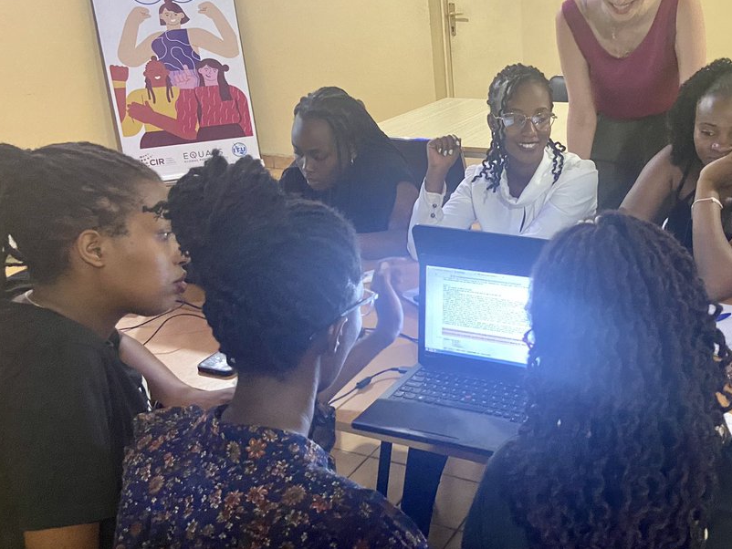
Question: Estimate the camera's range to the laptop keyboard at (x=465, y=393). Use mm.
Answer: 1517 millimetres.

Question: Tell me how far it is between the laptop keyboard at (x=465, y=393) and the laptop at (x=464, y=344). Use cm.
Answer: Looks like 9.3 centimetres.

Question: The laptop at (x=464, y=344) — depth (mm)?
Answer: It's 1581 millimetres away.

